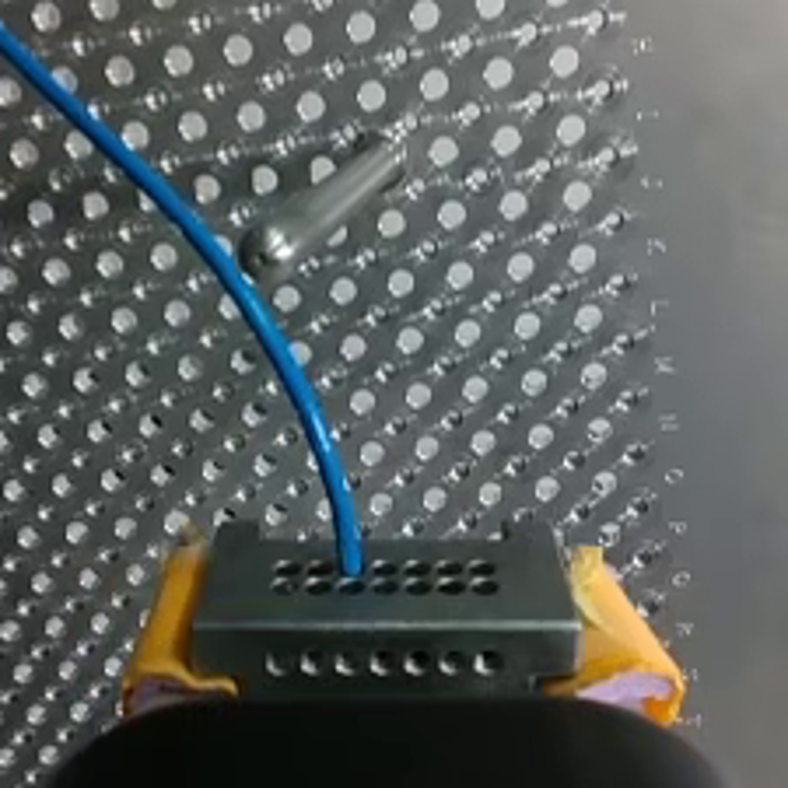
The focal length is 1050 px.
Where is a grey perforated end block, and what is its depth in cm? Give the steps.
Pixel: (450, 625)
Opposite edges: (197, 609), (572, 609)
Size in the image = 572 − 197 = 375 px
Actual size ≈ 4.0 cm
Depth = focal length × actual size ÷ size in the image = 1050 × 4.0 ÷ 375 = 11.2 cm
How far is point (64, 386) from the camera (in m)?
0.385
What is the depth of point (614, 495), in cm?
36.8
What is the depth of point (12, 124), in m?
0.354
